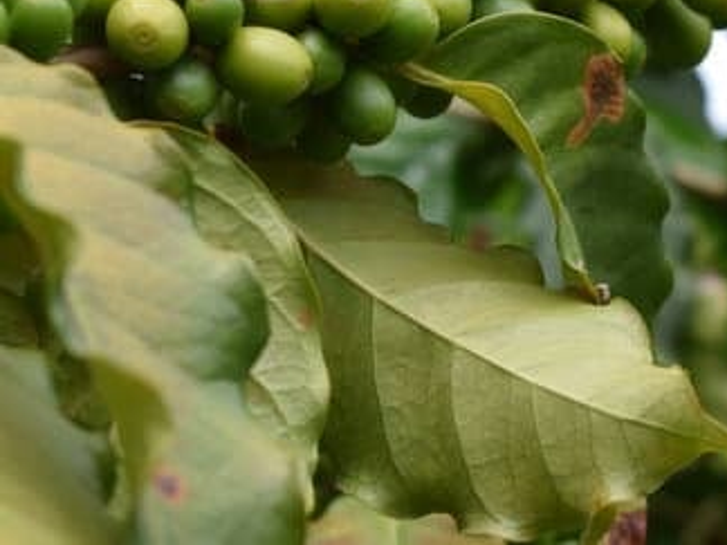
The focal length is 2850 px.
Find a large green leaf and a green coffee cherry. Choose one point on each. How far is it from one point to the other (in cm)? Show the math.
Large green leaf: pixel (283, 290), depth: about 39.3 cm
Green coffee cherry: pixel (263, 66), depth: about 39.5 cm
Difference across the image: about 3.1 cm
Depth difference = 39.5 - 39.3 = 0.2 cm
Distance = sqrt(difference across the image^2 + depth difference^2) = sqrt(3.1^2 + 0.2^2) = 3.1 cm
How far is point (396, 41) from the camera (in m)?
0.410
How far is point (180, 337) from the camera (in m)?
0.350
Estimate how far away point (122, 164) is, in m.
0.362
